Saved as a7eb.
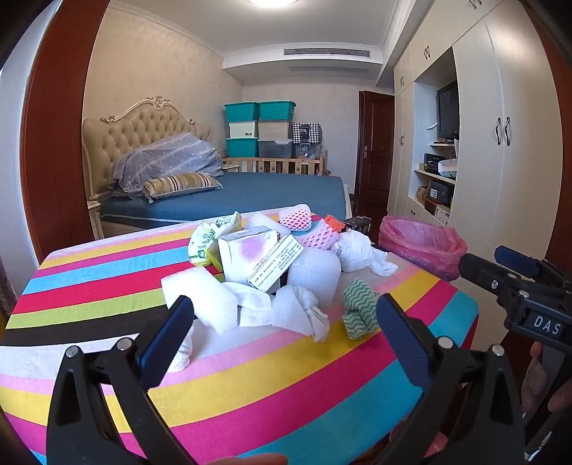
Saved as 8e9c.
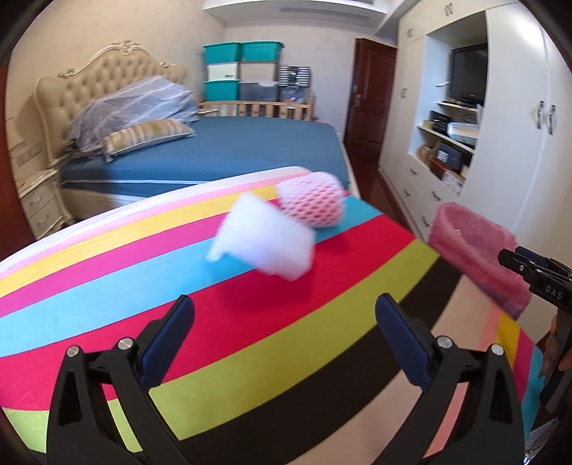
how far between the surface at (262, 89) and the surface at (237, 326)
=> approx. 326.8 cm
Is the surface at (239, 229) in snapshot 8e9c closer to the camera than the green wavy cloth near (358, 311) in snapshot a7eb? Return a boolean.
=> true
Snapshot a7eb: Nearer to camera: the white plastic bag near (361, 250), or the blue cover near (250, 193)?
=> the white plastic bag
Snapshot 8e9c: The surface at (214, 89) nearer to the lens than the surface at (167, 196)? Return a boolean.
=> false
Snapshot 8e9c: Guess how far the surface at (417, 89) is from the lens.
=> approx. 144.2 cm
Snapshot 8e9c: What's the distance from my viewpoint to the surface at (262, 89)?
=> approx. 262.1 cm
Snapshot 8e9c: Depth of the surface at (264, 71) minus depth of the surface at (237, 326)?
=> approx. 230.8 cm
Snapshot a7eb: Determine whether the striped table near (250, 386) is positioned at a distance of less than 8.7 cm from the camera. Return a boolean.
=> false
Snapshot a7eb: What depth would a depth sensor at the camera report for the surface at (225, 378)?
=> approx. 17.5 cm
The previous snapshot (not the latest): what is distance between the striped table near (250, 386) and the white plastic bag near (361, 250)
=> approx. 24.7 cm
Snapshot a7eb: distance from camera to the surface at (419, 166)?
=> approx. 184.8 cm
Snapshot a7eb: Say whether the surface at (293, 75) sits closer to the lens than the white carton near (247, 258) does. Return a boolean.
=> false
